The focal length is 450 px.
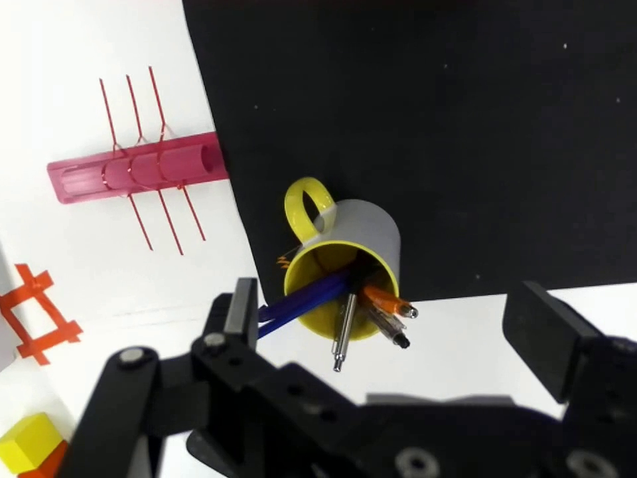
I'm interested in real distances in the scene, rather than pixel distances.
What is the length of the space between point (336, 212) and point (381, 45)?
13.2cm

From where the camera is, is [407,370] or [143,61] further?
[407,370]

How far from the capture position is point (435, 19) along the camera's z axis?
1.115 ft

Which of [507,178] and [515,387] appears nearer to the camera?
[507,178]

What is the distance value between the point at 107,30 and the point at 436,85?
0.285 m

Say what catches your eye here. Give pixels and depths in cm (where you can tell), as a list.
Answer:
- silver pen (344,332)
- white mug (367,222): 35.4 cm
- orange pen (383,299): 32.3 cm

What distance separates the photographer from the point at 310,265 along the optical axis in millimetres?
375

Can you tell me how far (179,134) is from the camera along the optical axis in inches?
16.13

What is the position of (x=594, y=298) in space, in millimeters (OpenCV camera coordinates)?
(230, 50, 395)

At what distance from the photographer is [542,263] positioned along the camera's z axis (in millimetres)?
391

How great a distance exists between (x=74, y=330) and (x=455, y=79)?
48.5 cm

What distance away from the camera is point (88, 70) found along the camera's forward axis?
40.4cm

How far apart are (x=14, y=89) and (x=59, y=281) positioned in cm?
20.7

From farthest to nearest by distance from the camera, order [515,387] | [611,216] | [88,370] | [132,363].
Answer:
[88,370], [515,387], [611,216], [132,363]

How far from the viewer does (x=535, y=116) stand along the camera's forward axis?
0.352 meters

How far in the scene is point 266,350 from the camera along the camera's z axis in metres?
0.477

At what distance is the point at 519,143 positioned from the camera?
360mm

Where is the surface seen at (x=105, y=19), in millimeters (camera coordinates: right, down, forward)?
(-185, -191, 385)
